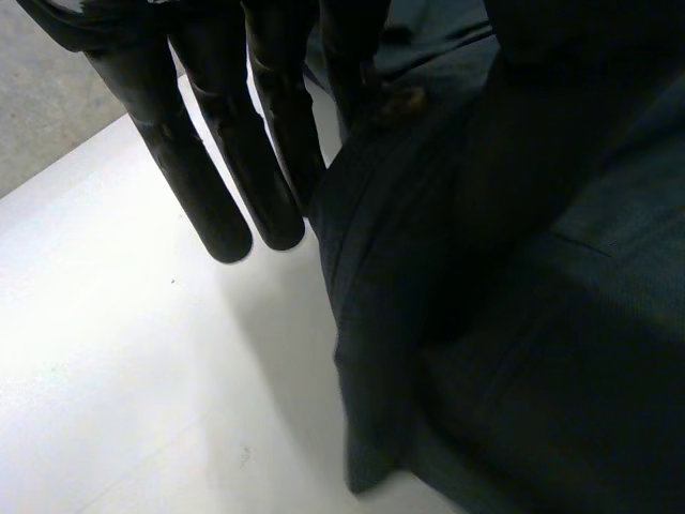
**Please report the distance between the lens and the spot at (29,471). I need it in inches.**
7.1 in.

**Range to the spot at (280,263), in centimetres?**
20.5 cm.

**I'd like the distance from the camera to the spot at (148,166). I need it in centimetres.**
37.8 cm.

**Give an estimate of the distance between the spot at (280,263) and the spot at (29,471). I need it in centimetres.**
14.1 cm.

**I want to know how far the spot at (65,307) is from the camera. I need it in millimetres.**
265 mm.

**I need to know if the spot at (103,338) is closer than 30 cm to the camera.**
Yep.

